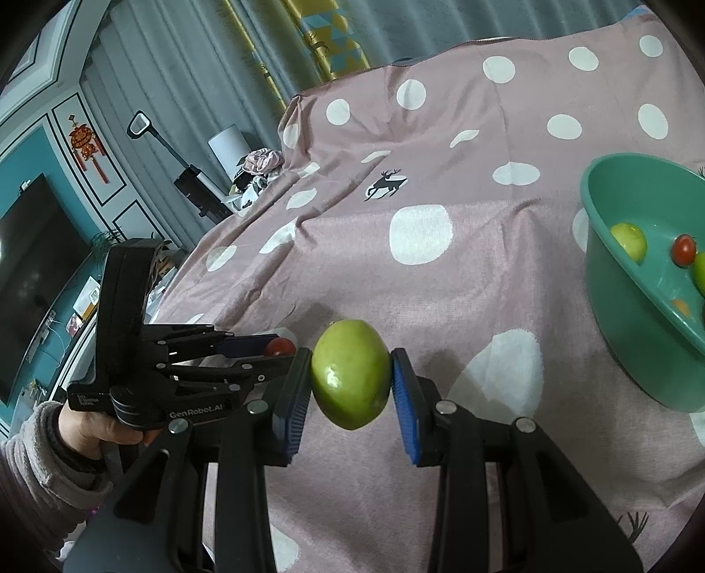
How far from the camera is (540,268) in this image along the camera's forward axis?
0.147 metres

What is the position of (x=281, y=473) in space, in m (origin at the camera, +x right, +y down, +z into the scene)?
(-0.048, 0.123, 0.143)

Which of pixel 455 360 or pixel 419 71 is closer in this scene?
pixel 455 360

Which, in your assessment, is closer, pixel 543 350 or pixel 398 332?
pixel 543 350

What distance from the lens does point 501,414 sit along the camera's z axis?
0.103 meters

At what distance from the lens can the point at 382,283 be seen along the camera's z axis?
250 millimetres

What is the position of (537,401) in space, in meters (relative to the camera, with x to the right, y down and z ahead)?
(0.085, 0.053, 0.096)

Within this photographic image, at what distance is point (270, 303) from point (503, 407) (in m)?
0.251

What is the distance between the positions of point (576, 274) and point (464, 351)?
0.364 ft

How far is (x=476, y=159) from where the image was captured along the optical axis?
351 mm

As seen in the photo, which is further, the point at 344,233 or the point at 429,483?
the point at 344,233

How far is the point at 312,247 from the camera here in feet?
1.097

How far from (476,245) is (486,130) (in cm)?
33.9

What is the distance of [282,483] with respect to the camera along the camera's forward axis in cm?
13.6

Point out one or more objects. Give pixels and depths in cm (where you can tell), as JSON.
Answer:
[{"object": "green oval fruit", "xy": [350, 378], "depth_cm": 9.7}, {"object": "television", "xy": [31, 264]}, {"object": "bowl", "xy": [635, 334]}, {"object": "pink dotted cloth", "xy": [440, 287], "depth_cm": 21.1}, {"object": "cherry tomato", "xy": [682, 248]}]

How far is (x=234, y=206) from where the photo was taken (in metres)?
0.765

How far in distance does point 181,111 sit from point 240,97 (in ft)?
1.682

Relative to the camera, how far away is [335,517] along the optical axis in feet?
0.357
